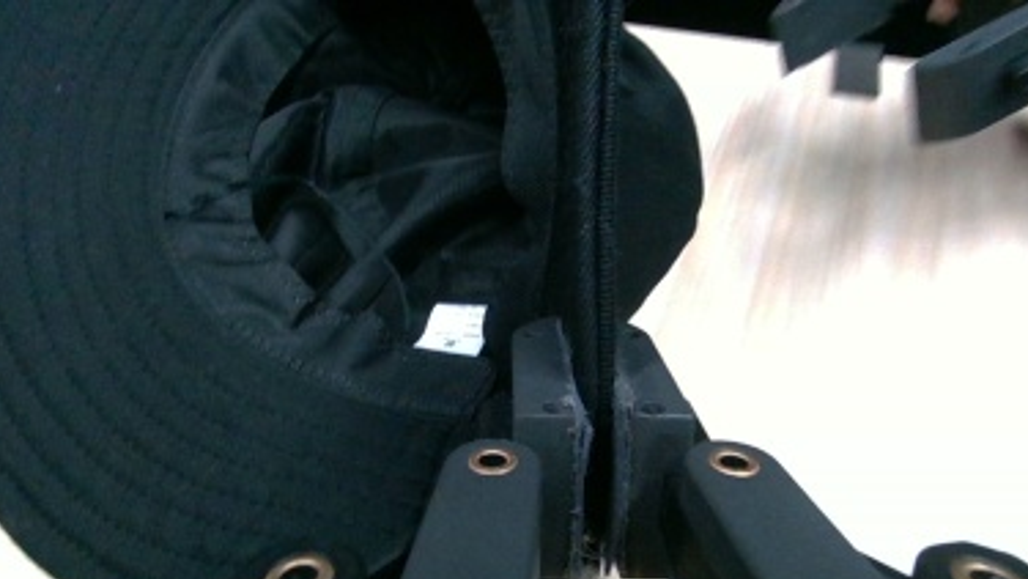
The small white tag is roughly 2.0 cm across.
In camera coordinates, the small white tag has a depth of 20.9 cm.
